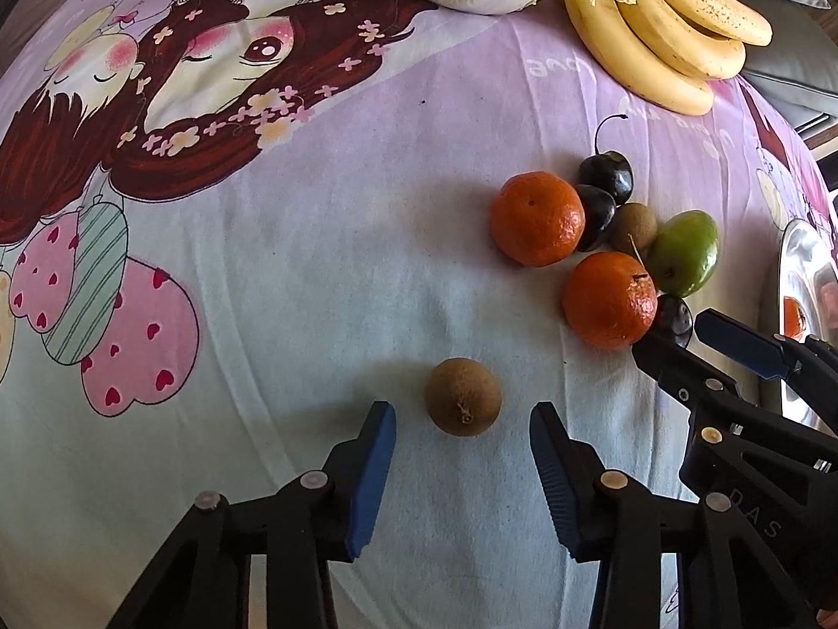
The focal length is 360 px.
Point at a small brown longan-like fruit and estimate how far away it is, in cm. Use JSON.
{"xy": [463, 398], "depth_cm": 11.5}
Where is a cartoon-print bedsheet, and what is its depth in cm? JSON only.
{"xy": [318, 290], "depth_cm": 12.5}
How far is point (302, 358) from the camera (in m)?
0.119
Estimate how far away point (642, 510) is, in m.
0.064
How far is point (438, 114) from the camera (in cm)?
14.9
